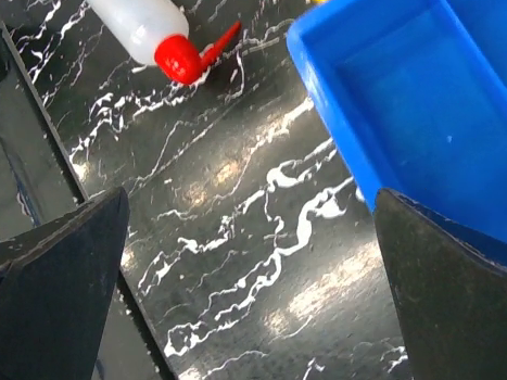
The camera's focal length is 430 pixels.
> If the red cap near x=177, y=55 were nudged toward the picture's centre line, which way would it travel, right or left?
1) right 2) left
1)
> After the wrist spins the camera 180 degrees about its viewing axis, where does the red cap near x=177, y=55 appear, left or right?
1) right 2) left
1)
